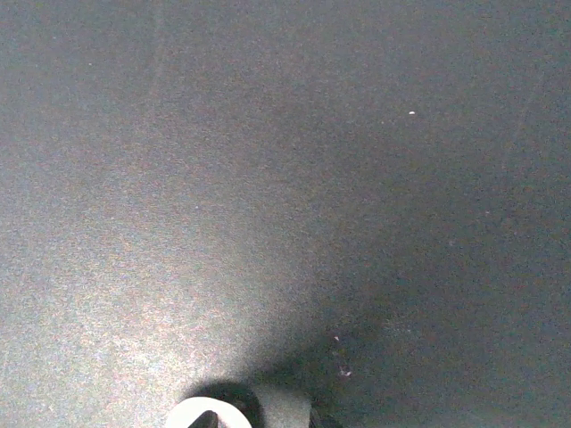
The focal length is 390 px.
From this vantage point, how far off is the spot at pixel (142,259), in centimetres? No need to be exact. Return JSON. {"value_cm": 12}
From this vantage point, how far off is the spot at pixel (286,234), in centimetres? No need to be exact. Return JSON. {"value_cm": 11}
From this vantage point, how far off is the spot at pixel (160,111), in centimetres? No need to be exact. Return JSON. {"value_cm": 11}
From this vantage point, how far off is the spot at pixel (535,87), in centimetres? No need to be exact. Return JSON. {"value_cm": 10}
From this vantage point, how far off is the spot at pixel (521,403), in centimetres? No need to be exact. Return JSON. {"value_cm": 10}
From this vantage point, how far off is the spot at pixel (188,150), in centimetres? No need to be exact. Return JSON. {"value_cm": 11}
